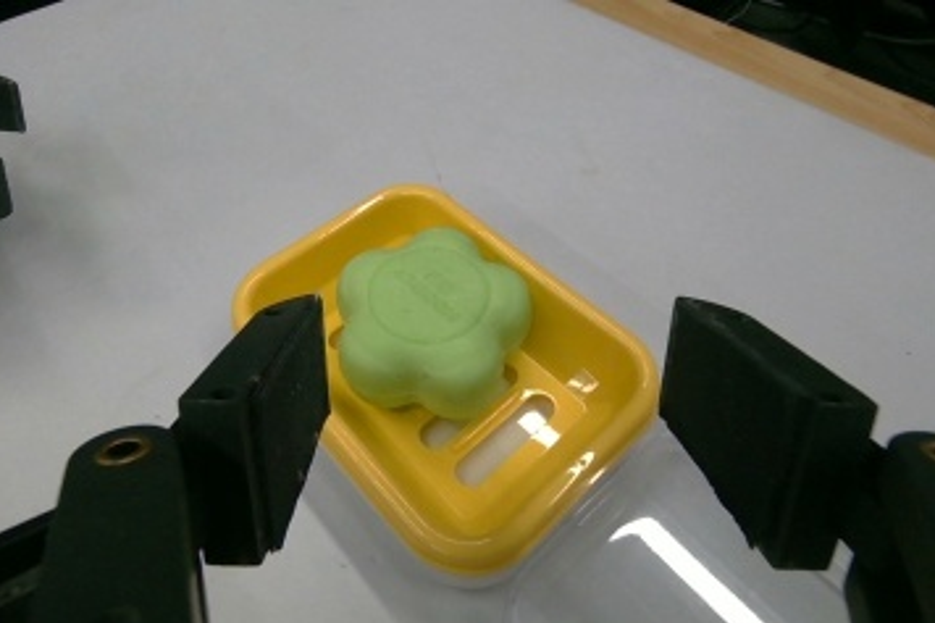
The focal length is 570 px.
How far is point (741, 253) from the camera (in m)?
0.245
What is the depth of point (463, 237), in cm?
20.0
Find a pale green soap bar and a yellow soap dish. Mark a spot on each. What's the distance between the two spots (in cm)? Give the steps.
Pale green soap bar: pixel (432, 303), depth ≈ 17.9 cm
Yellow soap dish: pixel (471, 484), depth ≈ 18.4 cm
Offset in the image plane ≈ 6.0 cm
Depth offset = 18.4 - 17.9 = 0.5 cm
Distance = sqrt(offset in the image plane^2 + depth offset^2) = sqrt(6.0^2 + 0.5^2) = 6.0 cm
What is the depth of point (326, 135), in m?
0.302
